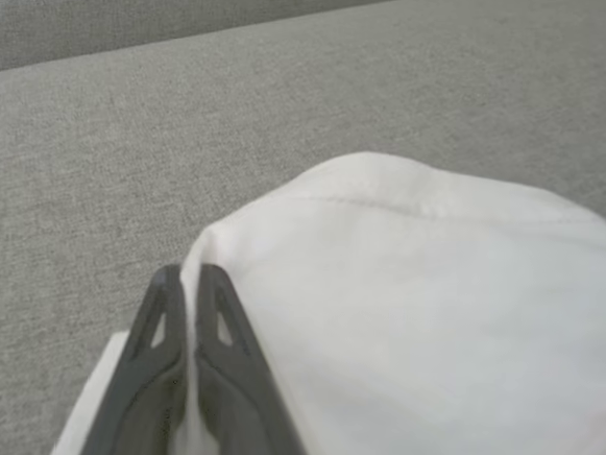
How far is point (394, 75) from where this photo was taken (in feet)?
0.642

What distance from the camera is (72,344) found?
0.369 ft

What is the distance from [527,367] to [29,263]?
12.1cm

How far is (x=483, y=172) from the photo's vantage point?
16.3cm

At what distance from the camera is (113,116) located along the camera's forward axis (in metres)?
0.170

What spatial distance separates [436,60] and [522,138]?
0.161 feet

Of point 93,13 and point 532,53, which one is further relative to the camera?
point 93,13

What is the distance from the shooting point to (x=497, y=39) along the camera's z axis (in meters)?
0.218

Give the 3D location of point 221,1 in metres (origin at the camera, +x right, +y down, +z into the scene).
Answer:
(-0.055, -0.154, 0.344)

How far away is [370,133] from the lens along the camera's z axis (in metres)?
0.171

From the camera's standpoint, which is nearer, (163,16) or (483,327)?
(483,327)

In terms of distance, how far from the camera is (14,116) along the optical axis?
0.167 m

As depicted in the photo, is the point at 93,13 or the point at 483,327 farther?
the point at 93,13

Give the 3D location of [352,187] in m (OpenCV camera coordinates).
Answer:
(0.012, -0.011, 0.141)

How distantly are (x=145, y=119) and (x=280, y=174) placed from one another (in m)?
0.053

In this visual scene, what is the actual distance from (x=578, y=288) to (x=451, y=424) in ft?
0.155

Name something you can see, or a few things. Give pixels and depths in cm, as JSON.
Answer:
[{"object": "white sleeve", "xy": [461, 277], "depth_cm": 12.9}]

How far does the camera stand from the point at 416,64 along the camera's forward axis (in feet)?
0.661
